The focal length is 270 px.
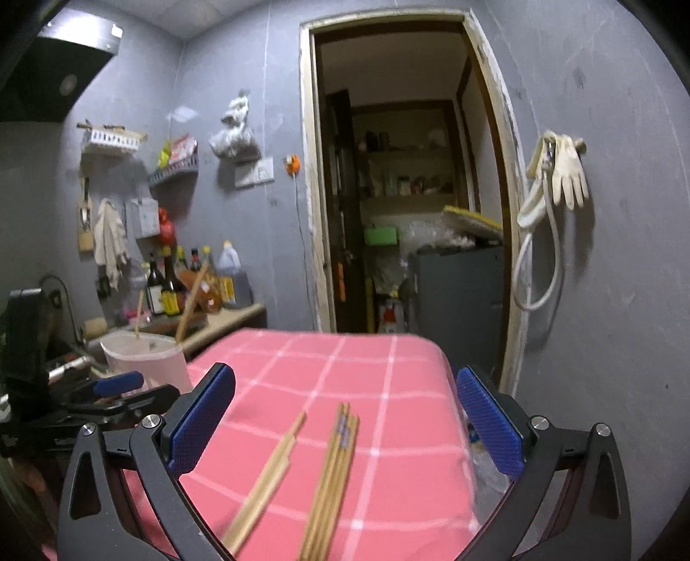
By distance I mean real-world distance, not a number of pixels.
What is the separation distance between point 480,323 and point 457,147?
140.0 cm

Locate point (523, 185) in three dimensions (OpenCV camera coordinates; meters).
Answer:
(0.606, -0.343, 0.689)

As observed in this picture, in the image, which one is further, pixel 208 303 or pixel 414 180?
pixel 414 180

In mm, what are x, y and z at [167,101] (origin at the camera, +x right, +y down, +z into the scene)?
(-907, -969, 890)

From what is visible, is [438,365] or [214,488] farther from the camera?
[438,365]

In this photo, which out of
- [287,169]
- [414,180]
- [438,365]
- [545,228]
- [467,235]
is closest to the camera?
[438,365]

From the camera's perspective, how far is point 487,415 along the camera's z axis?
7.8 cm

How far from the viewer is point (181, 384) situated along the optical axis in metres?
0.26

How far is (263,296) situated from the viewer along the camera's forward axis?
987 millimetres

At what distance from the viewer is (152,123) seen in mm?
841

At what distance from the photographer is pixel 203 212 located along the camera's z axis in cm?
98.2

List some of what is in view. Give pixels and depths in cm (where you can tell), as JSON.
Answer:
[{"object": "basket", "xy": [147, 358], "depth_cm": 23.9}, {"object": "doorway", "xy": [410, 216]}, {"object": "loose chopsticks", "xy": [332, 466], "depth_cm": 23.1}, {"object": "hose", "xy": [553, 228], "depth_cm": 57.3}]

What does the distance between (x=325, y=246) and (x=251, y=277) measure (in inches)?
12.42

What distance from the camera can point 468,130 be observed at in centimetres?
154.7

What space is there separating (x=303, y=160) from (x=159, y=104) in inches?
35.95

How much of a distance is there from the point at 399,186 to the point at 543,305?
5.133 ft

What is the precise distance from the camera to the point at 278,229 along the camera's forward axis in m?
0.92

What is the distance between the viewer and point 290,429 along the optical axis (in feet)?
0.98
